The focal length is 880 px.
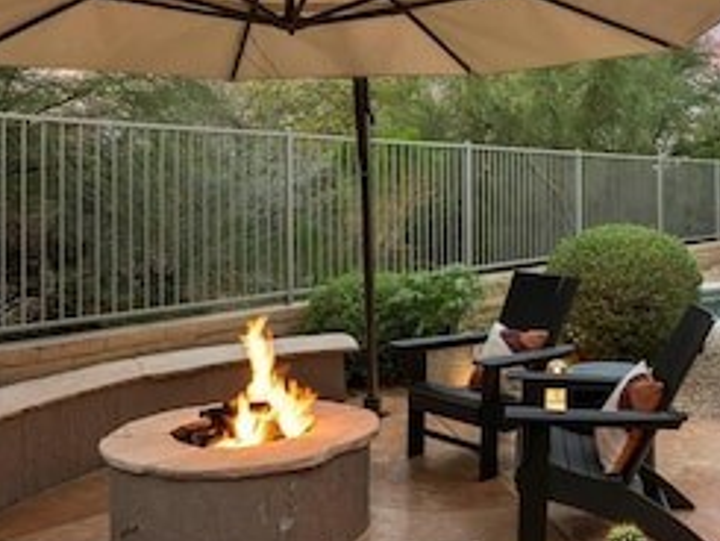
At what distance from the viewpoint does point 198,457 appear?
3.49 meters

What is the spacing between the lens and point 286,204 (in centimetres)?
669

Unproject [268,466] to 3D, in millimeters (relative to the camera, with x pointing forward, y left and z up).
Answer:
(3364, 292, -692)

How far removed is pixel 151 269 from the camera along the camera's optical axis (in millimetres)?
6117

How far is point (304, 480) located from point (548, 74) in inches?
452

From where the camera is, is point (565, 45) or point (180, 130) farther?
point (180, 130)

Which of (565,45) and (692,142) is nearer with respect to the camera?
(565,45)

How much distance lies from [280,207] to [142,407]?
6.62 ft

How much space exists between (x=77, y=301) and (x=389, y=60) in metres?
2.29

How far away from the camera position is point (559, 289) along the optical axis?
5.52m

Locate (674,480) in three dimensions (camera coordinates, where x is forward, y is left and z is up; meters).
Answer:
(4.19, -1.55, -1.04)

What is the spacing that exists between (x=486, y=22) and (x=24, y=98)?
4.50 m

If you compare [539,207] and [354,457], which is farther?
[539,207]

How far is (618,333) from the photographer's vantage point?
6.63 meters

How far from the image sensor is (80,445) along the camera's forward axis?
191 inches

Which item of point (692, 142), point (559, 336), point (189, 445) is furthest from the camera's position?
point (692, 142)

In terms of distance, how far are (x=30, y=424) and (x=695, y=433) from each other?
3475 millimetres

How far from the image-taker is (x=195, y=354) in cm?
550

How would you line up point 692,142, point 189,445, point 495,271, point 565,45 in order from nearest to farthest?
point 189,445, point 565,45, point 495,271, point 692,142

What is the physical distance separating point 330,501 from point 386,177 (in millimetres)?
4662

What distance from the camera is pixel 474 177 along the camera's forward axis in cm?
854

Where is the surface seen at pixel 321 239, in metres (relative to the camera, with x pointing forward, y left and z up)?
(7.08, 0.24, 0.25)

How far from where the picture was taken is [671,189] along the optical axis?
1297 centimetres
